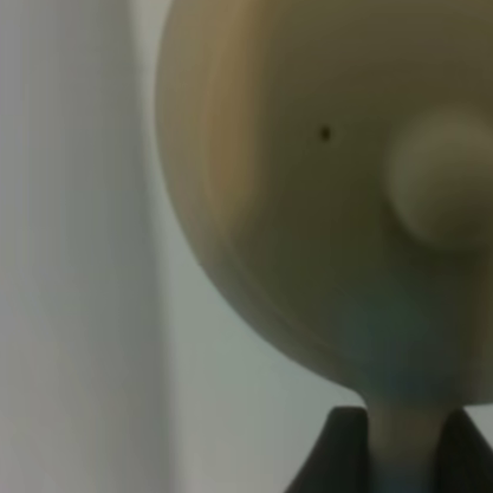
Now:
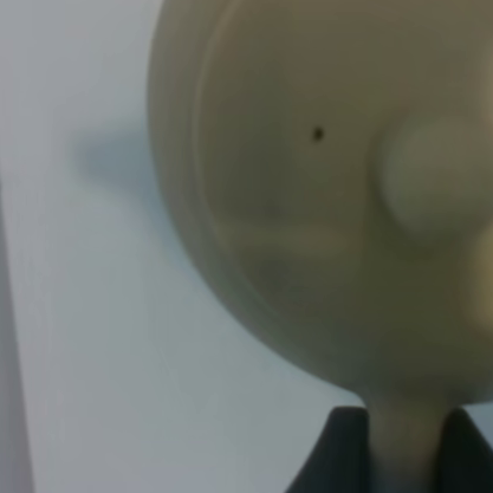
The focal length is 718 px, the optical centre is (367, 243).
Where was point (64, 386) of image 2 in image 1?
[211, 309]
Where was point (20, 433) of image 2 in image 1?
[165, 352]
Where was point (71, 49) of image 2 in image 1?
out of view
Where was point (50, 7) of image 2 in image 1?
out of view
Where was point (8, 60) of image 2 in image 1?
out of view
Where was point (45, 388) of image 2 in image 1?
[191, 308]
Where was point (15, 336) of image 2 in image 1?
[160, 247]
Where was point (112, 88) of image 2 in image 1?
out of view
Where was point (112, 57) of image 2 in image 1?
out of view
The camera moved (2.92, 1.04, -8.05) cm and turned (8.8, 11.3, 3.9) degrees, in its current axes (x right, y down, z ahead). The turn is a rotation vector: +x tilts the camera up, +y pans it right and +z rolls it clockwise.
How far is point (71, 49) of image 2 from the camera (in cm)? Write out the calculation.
Match in image 1: out of view, so can't triangulate
Depth ~ 32.0 cm
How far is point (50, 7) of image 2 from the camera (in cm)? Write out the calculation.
Match in image 1: out of view, so can't triangulate
Depth ~ 31.9 cm
